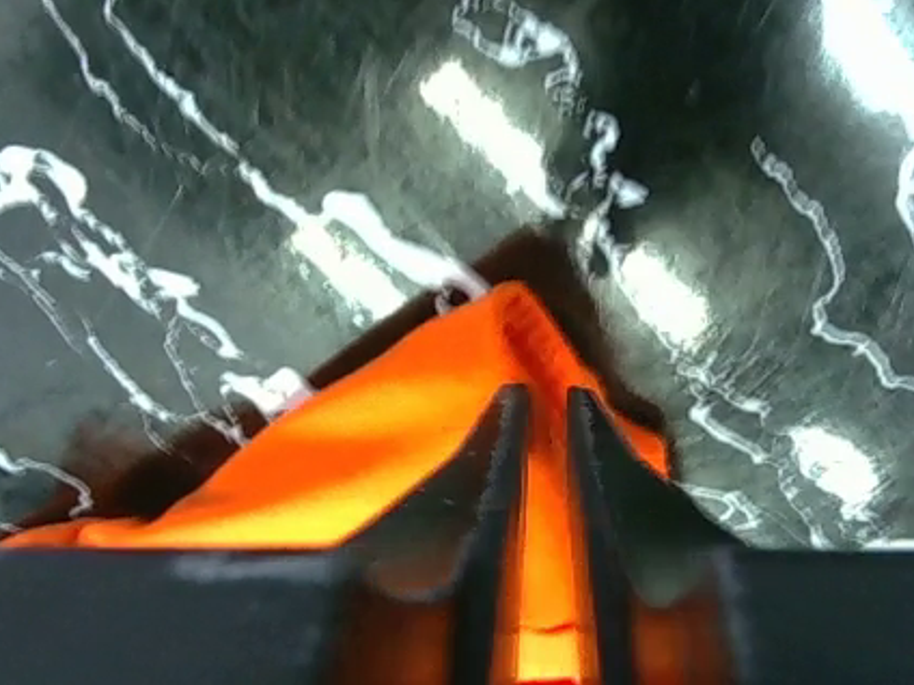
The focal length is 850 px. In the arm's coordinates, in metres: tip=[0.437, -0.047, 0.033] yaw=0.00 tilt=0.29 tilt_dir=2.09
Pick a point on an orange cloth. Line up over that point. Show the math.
Orange cloth: pixel (356, 449)
Going straight down, the gripper lands at: (558, 345)
Gap right in the picture: about -0.041 m
Gap up in the picture: about -0.024 m
Picture right, in the arm's axes = (cos(yaw), sin(yaw)) = (cos(0.00), sin(0.00)) = (1.000, 0.000)
Picture up, in the arm's axes = (-sin(yaw), cos(yaw)) = (0.000, 1.000)
Move = gap right * picture right + gap up * picture up = -0.041 * (1.000, 0.000) + (-0.024) * (0.000, 1.000) = (-0.041, -0.024) m
Goal = tip + move = (0.437, -0.047) + (-0.041, -0.024) = (0.396, -0.071) m
Distance to move = sqrt((-0.041)^2 + (-0.024)^2) = 0.048 m
Already lined up (within 0.02 m)? 0.048 >= 0.02, so no
